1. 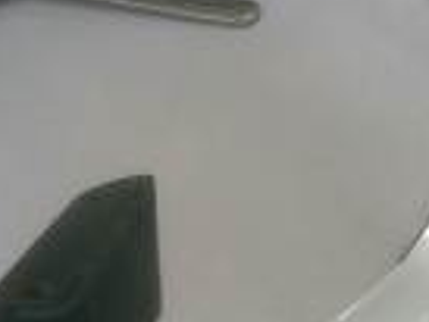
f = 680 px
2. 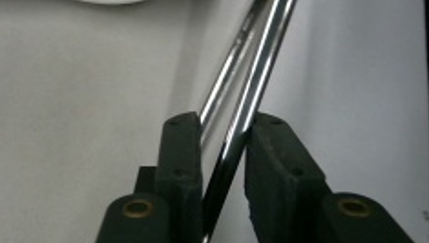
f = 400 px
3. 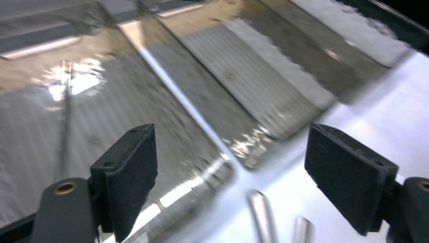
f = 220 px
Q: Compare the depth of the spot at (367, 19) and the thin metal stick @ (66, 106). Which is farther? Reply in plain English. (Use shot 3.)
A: The more distant is the spot at (367, 19).
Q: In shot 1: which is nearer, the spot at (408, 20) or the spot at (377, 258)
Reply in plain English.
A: The spot at (377, 258) sits closer.
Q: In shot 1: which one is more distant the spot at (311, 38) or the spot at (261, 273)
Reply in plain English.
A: The farther one is the spot at (311, 38).
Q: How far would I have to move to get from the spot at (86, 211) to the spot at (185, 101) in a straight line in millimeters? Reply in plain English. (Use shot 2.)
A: Best guess: 51mm.
